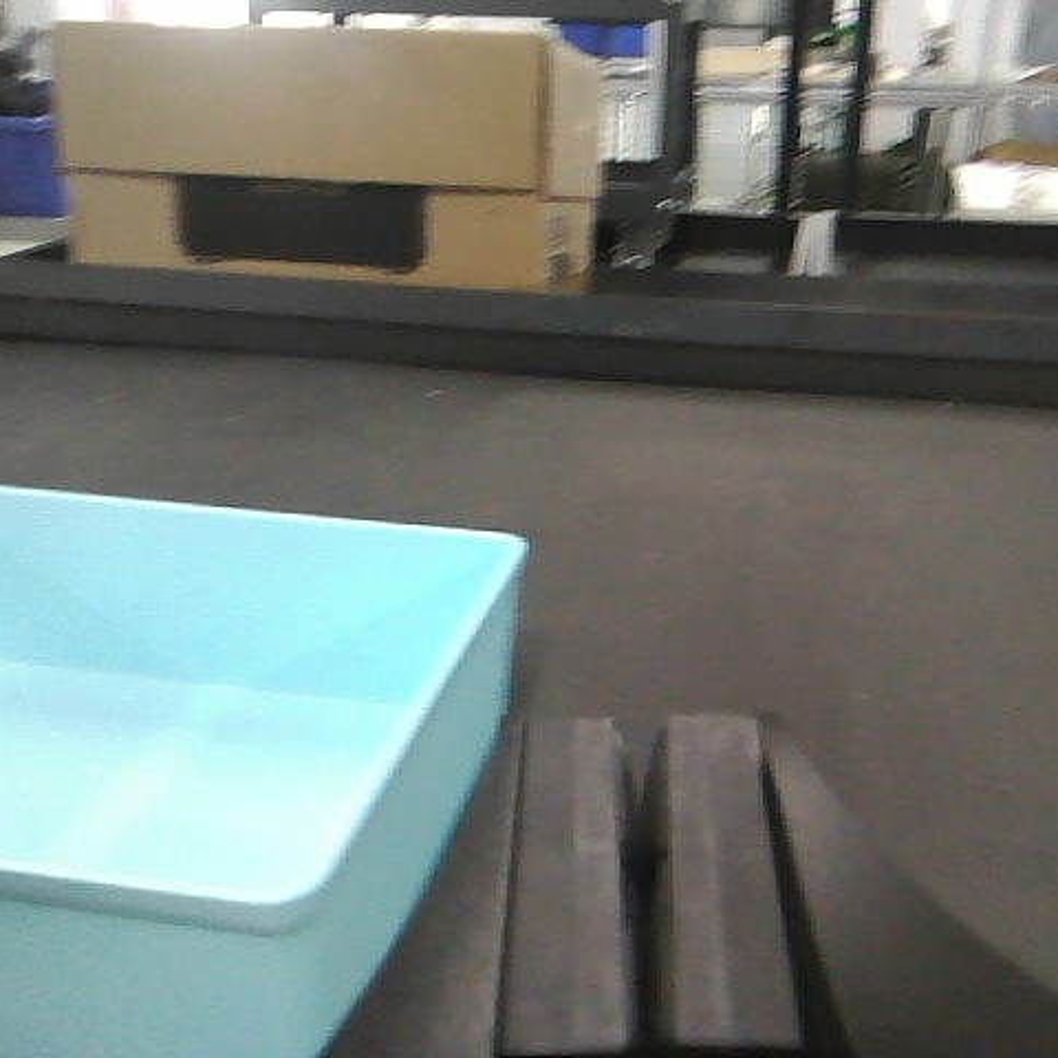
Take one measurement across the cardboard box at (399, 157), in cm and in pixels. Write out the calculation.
True span ≈ 50.7 cm
Endpoints: (62, 150), (597, 162)
Span in pixels = sqrt((597 - 62)^2 + (162 - 150)^2) = 535 px
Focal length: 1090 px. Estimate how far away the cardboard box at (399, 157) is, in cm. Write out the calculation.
Distance = focal length * true span / span in pixels = 1090 * 50.7 / 535 = 103.3 cm
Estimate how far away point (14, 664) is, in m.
0.577
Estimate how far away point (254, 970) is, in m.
0.320
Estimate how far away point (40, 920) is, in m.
0.323
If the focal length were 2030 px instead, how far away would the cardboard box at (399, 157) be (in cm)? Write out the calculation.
Distance = focal length * true span / span in pixels = 2030 * 50.7 / 535 = 192.4 cm
